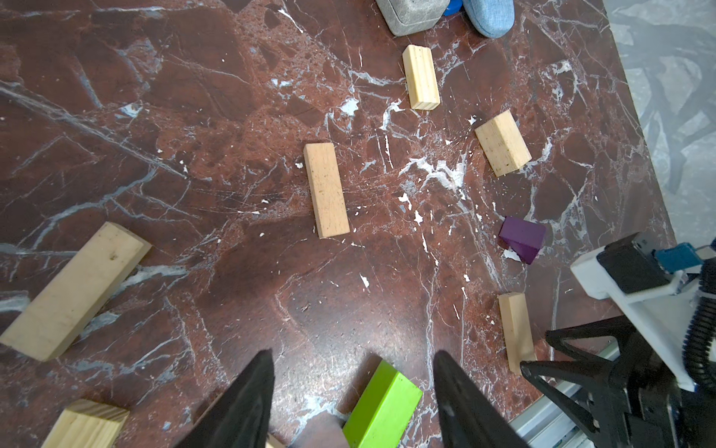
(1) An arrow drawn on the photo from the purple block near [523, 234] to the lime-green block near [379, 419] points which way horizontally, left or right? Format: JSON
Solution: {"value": "left"}
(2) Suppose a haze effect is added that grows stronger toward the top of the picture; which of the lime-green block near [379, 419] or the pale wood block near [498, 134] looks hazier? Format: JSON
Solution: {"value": "the pale wood block"}
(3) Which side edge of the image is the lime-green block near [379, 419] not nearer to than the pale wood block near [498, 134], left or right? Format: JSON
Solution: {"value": "right"}
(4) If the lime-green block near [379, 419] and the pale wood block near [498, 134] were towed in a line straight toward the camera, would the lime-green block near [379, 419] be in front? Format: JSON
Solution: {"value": "yes"}
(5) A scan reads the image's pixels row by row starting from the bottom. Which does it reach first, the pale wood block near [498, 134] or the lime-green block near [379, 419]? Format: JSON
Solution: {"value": "the lime-green block"}
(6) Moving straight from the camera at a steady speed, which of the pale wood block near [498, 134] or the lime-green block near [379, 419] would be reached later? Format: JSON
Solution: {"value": "the pale wood block"}
